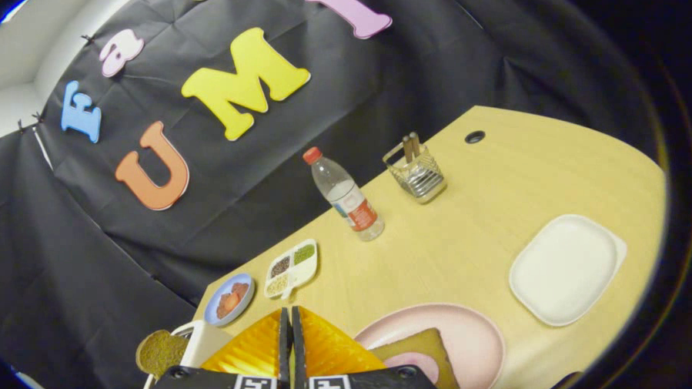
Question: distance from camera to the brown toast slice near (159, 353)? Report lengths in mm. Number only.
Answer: 167

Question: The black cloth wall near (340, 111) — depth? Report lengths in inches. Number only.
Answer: 29.8

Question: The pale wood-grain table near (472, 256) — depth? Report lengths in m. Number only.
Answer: 0.320

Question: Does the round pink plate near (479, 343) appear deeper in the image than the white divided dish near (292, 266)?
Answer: nope

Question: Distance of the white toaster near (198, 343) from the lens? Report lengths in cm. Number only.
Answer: 20.9

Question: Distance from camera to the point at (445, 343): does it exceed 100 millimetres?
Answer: yep

